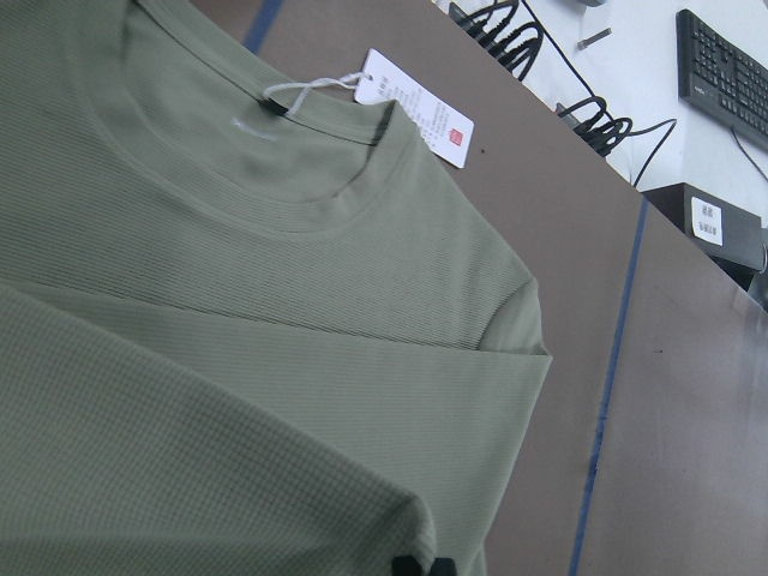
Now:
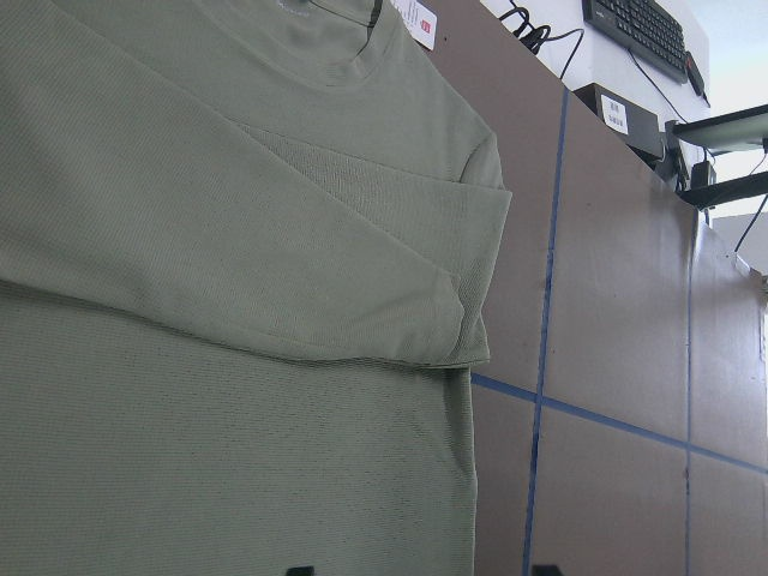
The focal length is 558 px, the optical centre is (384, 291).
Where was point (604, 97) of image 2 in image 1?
[695, 200]
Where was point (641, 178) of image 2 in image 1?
[734, 307]
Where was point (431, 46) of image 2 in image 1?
[460, 162]
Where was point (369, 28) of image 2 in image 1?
[370, 147]
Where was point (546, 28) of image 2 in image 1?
[627, 121]
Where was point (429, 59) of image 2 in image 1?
[453, 181]
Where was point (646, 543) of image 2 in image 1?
out of view
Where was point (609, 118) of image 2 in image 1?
[698, 226]
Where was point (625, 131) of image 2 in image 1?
[719, 241]
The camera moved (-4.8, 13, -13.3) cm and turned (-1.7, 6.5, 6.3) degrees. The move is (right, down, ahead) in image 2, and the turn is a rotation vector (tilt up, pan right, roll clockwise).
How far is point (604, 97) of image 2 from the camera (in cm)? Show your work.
In image 1: (695, 200)
Lens distortion: small
Without the rotation = (695, 200) rotated by (1.7, -6.5, -6.3) degrees = (606, 159)
Shift in y = 159 - 97 = 62 px
Pixels from centre = 159 - 291 = -132 px
Depth = (focal length * move down - pixels from centre * move ahead) / shift = (558 * 13 - (-132) * (-13.3)) / 62 = (7254 - 1755.6) / 62 = 5498.4 / 62 = 88.7 cm
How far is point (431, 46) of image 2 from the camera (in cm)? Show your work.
In image 1: (460, 162)
Lens distortion: small
Without the rotation = (460, 162) rotated by (1.7, -6.5, -6.3) degrees = (381, 141)
Shift in y = 141 - 46 = 95 px
Pixels from centre = 141 - 291 = -150 px
Depth = (focal length * move down - pixels from centre * move ahead) / shift = (558 * 13 - (-150) * (-13.3)) / 95 = (7254 - 1995) / 95 = 5259 / 95 = 55.4 cm
